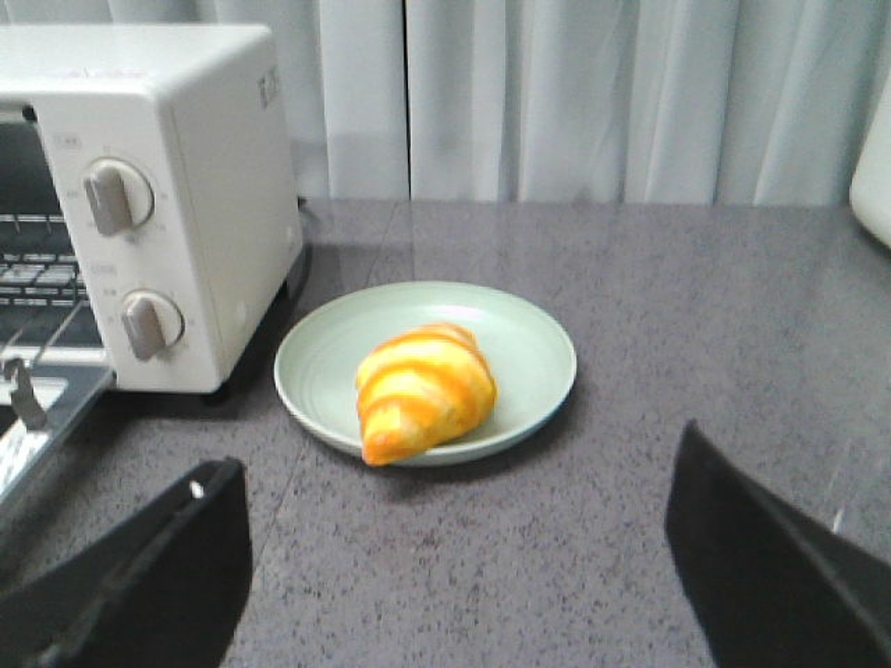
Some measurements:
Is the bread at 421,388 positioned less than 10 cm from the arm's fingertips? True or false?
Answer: False.
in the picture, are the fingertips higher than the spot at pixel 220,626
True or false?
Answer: True.
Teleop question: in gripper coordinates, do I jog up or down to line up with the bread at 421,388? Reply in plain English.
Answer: It's down.
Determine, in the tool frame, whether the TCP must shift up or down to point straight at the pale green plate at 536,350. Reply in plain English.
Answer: Move down.
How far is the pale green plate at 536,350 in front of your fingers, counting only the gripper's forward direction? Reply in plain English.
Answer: Estimated 34.5 cm.
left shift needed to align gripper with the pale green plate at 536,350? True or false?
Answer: False.
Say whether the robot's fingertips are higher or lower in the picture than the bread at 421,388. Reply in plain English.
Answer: In the picture, the robot's fingertips appear lower than the bread at 421,388.
